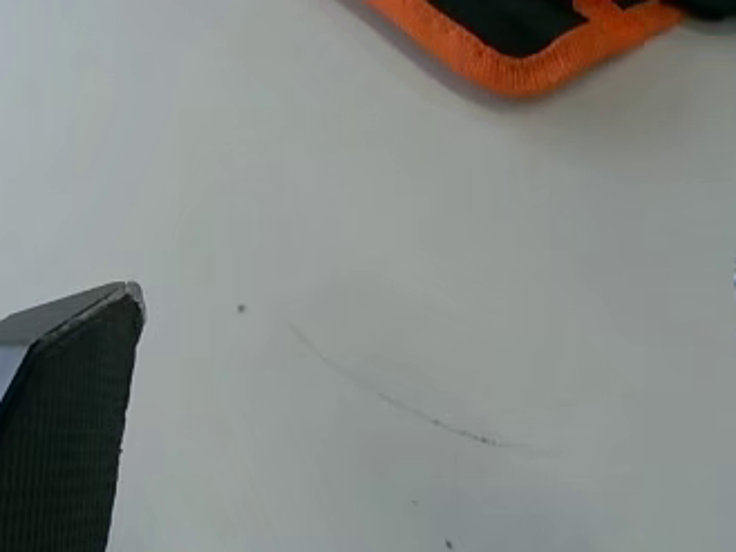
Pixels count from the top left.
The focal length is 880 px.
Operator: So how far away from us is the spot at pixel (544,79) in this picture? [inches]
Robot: 8.5in from the camera.
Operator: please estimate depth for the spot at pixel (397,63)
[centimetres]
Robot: Approximately 23.1cm.
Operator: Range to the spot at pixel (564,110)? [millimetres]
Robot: 224mm from the camera.
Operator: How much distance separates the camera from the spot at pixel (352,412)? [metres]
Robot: Depth: 0.178m.
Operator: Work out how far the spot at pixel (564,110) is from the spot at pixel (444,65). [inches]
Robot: Somewhere around 1.3in.
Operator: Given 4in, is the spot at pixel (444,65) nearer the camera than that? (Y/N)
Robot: N
